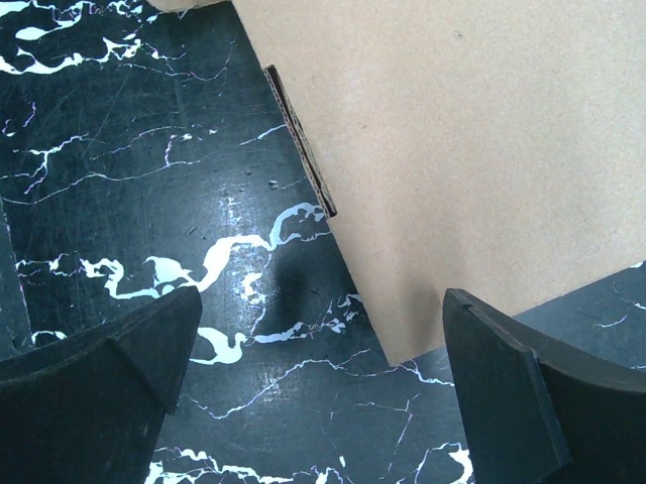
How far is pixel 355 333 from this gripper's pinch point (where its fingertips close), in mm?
82

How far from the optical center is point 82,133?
0.230 metres

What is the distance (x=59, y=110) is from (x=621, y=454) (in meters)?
0.266

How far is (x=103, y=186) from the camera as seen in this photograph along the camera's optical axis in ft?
0.755

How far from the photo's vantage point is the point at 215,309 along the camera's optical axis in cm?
22.8

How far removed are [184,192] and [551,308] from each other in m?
0.197

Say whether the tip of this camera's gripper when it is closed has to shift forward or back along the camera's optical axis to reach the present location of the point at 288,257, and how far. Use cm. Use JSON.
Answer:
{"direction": "forward", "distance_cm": 7.6}

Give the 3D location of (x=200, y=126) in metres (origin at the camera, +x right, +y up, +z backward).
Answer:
(-0.062, 0.059, -0.226)

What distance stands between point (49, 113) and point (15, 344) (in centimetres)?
12.5

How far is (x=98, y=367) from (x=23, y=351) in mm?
191

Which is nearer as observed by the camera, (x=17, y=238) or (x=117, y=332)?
(x=117, y=332)

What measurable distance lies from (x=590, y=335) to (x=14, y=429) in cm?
23.8

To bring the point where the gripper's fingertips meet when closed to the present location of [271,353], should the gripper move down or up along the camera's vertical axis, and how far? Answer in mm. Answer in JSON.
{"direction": "down", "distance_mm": 39}

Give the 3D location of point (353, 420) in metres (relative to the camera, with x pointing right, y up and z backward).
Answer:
(0.016, -0.093, -0.226)

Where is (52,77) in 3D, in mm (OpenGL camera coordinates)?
(-139, 85, -230)

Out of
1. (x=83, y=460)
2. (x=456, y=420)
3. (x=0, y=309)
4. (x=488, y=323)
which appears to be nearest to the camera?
(x=83, y=460)

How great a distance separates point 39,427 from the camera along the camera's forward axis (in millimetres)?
71

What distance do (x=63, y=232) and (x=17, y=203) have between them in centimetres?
2.9

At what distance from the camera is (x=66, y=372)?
80mm

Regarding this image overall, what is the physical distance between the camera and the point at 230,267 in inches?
8.94

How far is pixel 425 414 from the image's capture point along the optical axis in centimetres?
22.3

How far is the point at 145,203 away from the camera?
0.229 m

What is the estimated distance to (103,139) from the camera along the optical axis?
0.229 meters

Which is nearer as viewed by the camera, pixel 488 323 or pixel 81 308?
pixel 488 323

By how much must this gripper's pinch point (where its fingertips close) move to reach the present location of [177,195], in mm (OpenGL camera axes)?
(-73, 43, -78)

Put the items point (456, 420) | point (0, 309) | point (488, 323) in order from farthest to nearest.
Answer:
point (0, 309) > point (456, 420) > point (488, 323)
